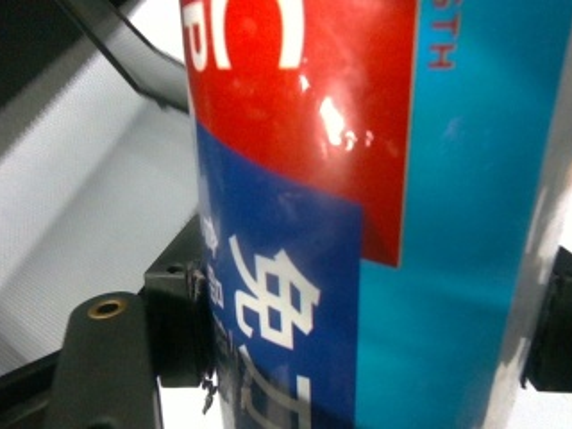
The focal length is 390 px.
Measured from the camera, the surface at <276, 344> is 5.6 cm away.
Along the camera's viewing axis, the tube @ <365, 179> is 4.2 cm out.
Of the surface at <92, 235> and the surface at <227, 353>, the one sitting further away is the surface at <92, 235>.
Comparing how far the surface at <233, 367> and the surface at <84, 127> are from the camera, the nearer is the surface at <233, 367>.
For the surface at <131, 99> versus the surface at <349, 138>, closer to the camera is the surface at <349, 138>.
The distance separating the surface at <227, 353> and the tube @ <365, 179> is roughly 4.0 cm.
